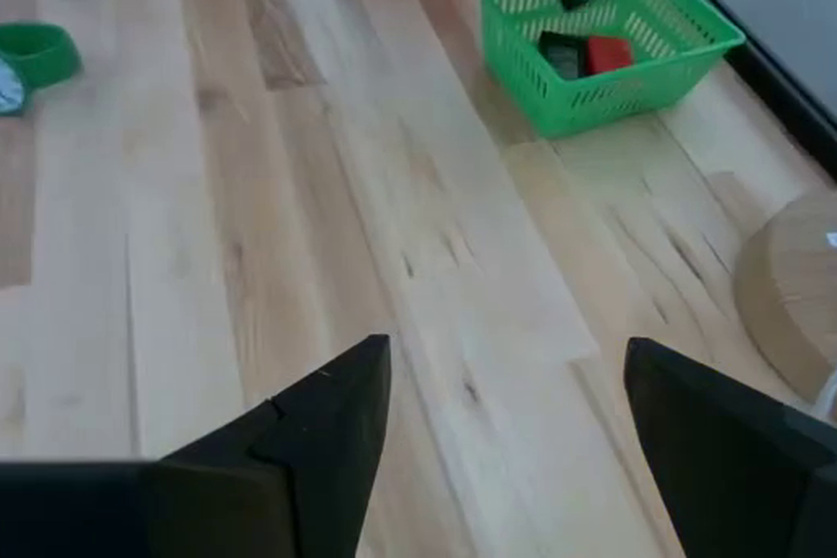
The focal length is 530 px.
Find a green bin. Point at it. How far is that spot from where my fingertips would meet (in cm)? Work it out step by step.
Where the fingertips would meet: at (511, 358), depth ≈ 10.9 cm
Green bin: at (648, 8), depth ≈ 40.3 cm
Ahead = object depth - fingertip depth = 40.3 - 10.9 = 29.4 cm
Right of the fingertips ≈ 13.4 cm
Down from the fingertips ≈ -21.8 cm
Distance = √(ahead² + right² + down²) = √(29.4² + 13.4² + (-21.8)²) = 39.0 cm
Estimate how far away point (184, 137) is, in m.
0.319
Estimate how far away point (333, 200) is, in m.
0.308
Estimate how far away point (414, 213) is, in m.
0.310
